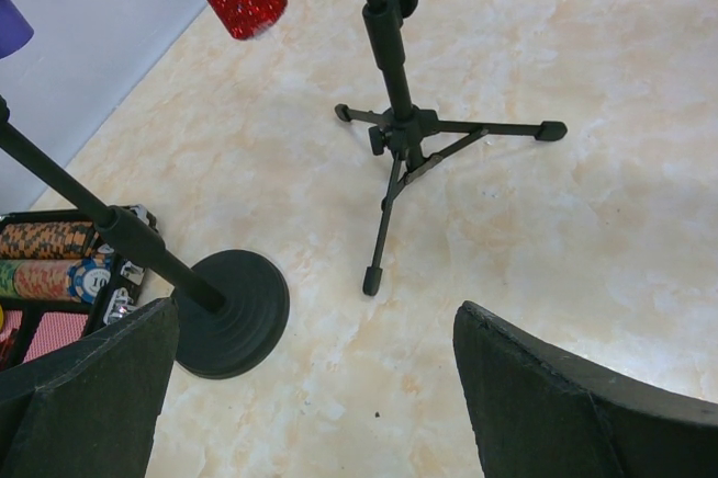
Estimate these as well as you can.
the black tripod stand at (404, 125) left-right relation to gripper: Right.
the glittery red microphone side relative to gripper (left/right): Left.
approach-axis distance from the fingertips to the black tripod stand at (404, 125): 203 mm.
